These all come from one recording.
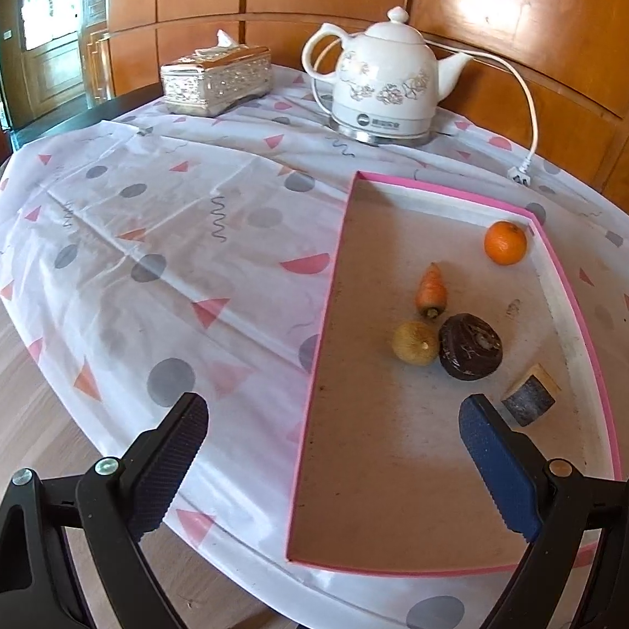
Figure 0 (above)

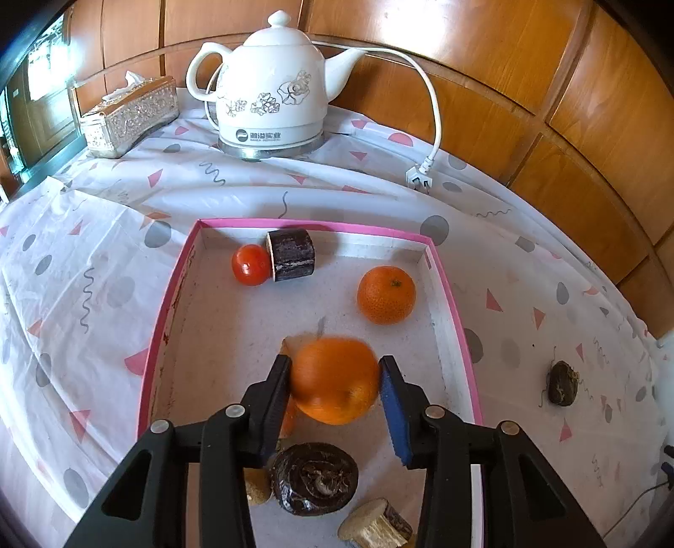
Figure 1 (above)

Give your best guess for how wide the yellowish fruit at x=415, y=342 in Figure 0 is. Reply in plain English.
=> roughly 0.028 metres
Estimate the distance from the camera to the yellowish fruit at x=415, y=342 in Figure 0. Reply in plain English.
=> Around 0.188 metres.
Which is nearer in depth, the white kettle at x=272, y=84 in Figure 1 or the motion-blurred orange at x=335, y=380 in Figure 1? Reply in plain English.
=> Should be the motion-blurred orange.
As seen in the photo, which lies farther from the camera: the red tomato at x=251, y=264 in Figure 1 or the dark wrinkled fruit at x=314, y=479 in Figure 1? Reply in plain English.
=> I think the red tomato.
